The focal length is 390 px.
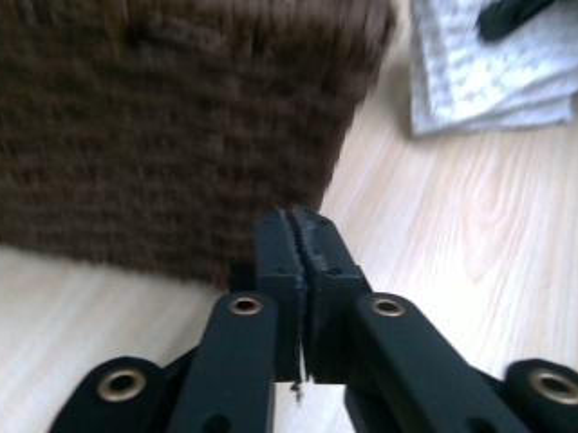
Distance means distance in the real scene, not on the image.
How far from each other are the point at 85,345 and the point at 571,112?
335 millimetres

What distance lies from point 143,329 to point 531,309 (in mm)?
177

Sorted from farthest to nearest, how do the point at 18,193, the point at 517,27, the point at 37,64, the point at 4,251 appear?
the point at 517,27, the point at 4,251, the point at 18,193, the point at 37,64

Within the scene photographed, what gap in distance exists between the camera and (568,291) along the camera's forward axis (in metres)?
0.20

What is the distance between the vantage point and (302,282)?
3.17 inches

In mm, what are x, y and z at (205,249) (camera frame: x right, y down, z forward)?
(-33, 13, 152)

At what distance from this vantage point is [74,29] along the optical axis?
0.09m

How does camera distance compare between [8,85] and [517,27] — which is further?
[517,27]

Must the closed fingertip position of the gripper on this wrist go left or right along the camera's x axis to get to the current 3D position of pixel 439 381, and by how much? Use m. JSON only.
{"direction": "right", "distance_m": 0.020}

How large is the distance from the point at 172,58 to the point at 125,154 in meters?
0.04

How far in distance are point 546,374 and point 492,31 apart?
226 millimetres

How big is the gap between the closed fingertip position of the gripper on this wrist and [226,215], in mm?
33

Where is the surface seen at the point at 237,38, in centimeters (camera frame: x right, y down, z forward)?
(-1.2, -4.1, 8.8)

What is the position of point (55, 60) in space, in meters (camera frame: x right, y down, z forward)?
(-0.060, -0.040, 0.094)

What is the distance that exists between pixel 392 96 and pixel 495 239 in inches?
4.82

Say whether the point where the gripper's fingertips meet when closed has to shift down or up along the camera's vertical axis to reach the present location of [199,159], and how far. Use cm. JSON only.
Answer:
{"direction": "up", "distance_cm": 2.4}

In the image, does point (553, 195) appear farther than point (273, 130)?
Yes

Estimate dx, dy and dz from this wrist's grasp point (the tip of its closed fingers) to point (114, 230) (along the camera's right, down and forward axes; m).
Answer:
(-0.069, -0.001, 0.035)

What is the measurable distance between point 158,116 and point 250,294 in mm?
62

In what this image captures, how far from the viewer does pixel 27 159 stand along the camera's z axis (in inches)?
4.82

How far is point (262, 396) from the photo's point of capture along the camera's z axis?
0.05 metres

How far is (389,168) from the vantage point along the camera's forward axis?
0.24m

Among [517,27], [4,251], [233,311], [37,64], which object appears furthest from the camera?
[517,27]

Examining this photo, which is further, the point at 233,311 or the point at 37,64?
the point at 37,64

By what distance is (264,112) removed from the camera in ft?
0.34

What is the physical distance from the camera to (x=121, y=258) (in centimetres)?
16.4

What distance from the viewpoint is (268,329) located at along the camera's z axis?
6.5 centimetres
